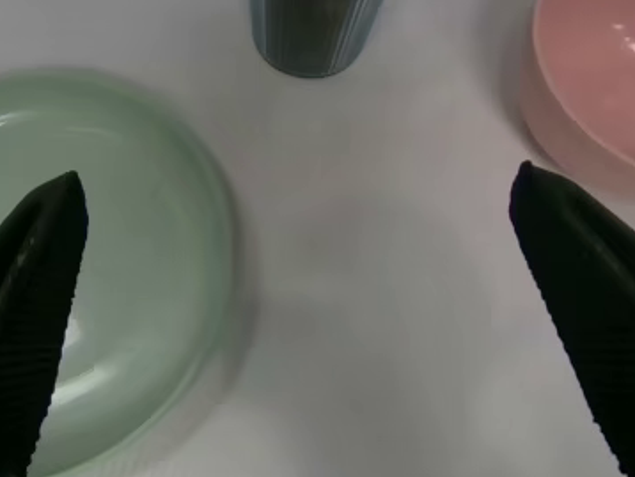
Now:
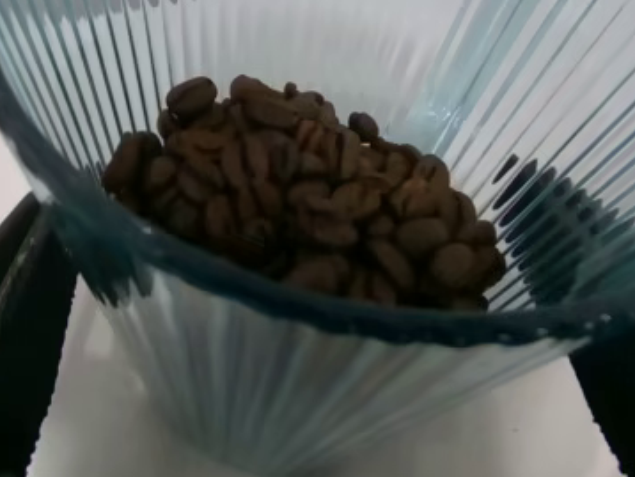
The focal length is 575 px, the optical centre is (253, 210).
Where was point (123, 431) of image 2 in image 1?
[250, 66]
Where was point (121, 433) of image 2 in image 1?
[249, 66]
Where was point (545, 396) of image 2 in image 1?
[420, 54]
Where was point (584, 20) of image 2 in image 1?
out of view
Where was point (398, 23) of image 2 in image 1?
out of view
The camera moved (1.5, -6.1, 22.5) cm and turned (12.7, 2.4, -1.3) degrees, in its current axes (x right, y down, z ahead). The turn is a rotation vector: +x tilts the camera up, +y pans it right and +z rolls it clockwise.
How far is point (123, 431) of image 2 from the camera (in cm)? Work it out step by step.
Same point in image 1: (250, 66)
Lens distortion: small
With the camera's turn undone = (250, 66) rotated by (-12.7, -2.4, 1.3) degrees = (228, 196)
Disparity in y = 196 - 431 = -235 px
Pixels from centre = 196 - 210 = -14 px
Depth = (focal length * move down - pixels from centre * move ahead) / disparity = (575 * (-6.1) - (-14) * 22.5) / (-235) = (-3507.5 - (-315)) / (-235) = -3192.5 / (-235) = 13.6 cm
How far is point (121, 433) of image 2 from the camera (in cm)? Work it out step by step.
Same point in image 1: (249, 66)
Lens distortion: small
With the camera's turn undone = (249, 66) rotated by (-12.7, -2.4, 1.3) degrees = (227, 196)
Disparity in y = 196 - 433 = -237 px
Pixels from centre = 196 - 210 = -14 px
Depth = (focal length * move down - pixels from centre * move ahead) / disparity = (575 * (-6.1) - (-14) * 22.5) / (-237) = (-3507.5 - (-315)) / (-237) = -3192.5 / (-237) = 13.5 cm
